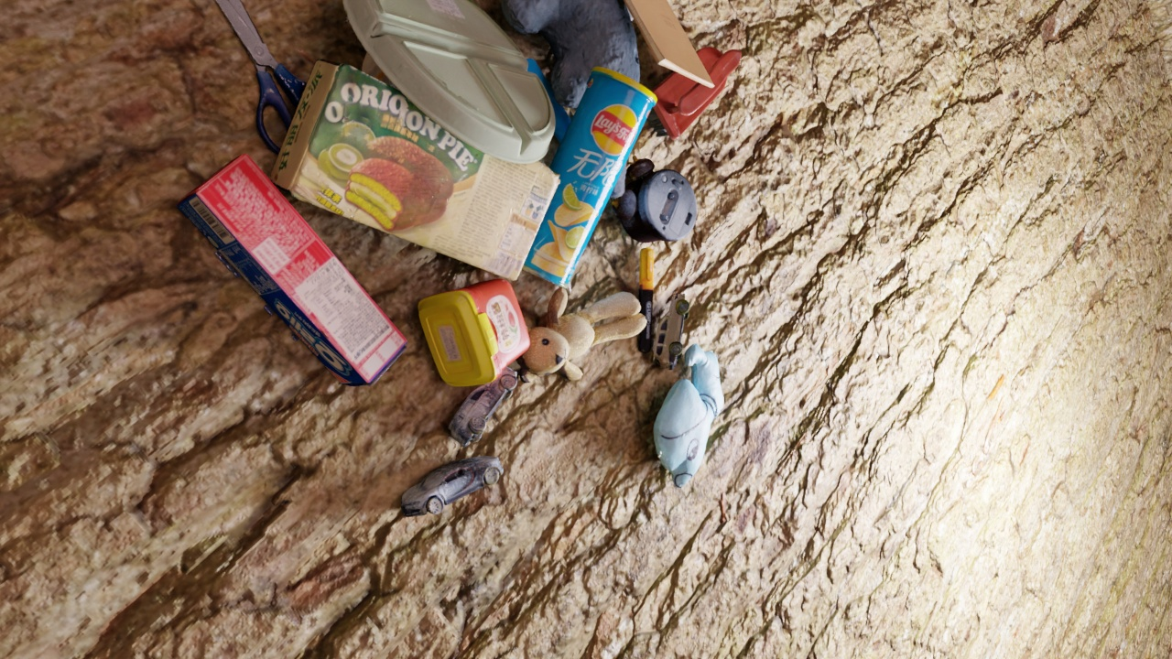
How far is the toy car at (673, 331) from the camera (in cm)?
98.6
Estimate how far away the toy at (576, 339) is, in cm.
88.4
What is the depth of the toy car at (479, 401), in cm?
82.1
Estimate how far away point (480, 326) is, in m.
0.762
